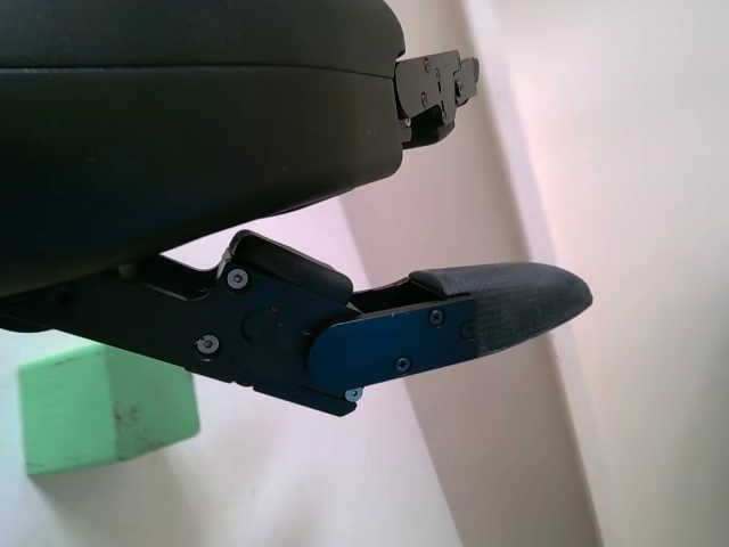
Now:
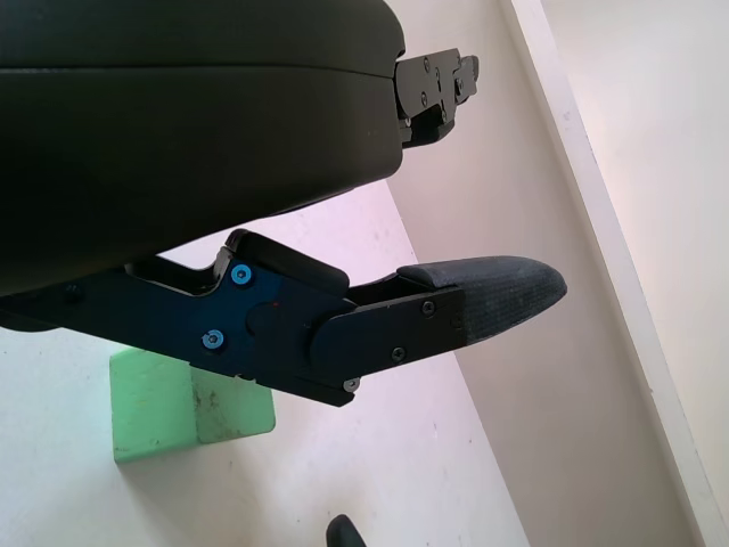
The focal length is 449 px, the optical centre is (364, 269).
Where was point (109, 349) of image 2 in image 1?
[22, 359]
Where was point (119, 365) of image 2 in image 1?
[31, 377]
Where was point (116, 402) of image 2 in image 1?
[28, 416]
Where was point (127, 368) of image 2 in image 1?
[40, 381]
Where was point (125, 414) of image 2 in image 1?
[38, 429]
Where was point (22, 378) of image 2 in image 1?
out of view
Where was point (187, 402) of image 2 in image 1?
[106, 420]
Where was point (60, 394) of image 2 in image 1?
out of view
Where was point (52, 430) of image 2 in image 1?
out of view
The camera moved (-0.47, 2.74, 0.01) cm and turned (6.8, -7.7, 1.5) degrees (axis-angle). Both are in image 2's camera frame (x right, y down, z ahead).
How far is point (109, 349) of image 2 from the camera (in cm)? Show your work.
Match in image 1: (22, 359)
Lens distortion: small
With the camera's turn undone = (22, 359) rotated by (-6.8, 7.7, -1.5) degrees = (103, 413)
Shift in y = 413 − 349 = 64 px
Pixels from centre = 413 − 269 = 144 px
Depth = (focal length × move down − pixels from centre × move ahead) / shift = (449 × 2.74 − 144 × 0.01) / 64 = (1230.26 − 1.44) / 64 = 1228.82 / 64 = 19.2 cm
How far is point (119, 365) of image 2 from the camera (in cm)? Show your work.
Match in image 1: (31, 377)
Lens distortion: small
With the camera's turn undone = (31, 377) rotated by (-6.8, 7.7, -1.5) degrees = (110, 431)
Shift in y = 431 − 365 = 66 px
Pixels from centre = 431 − 269 = 162 px
Depth = (focal length × move down − pixels from centre × move ahead) / shift = (449 × 2.74 − 162 × 0.01) / 66 = (1230.26 − 1.62) / 66 = 1228.64 / 66 = 18.6 cm
